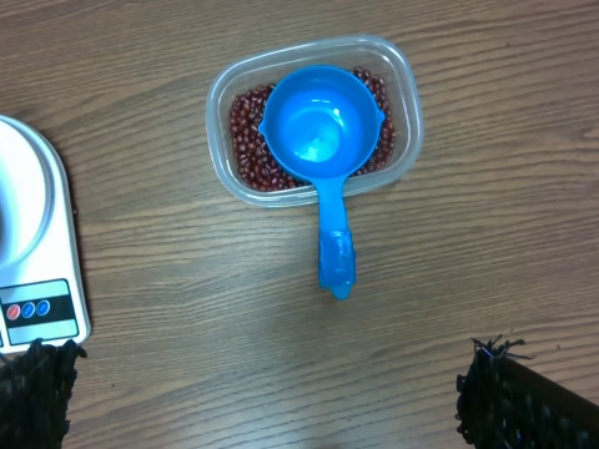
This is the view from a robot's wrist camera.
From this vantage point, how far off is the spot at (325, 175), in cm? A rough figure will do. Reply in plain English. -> Roughly 30 cm from the viewpoint.
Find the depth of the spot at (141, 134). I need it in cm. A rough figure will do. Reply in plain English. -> Roughly 37 cm.
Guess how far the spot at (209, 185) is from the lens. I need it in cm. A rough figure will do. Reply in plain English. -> Estimated at 37 cm.
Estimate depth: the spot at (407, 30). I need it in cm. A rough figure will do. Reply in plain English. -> 38 cm, roughly.
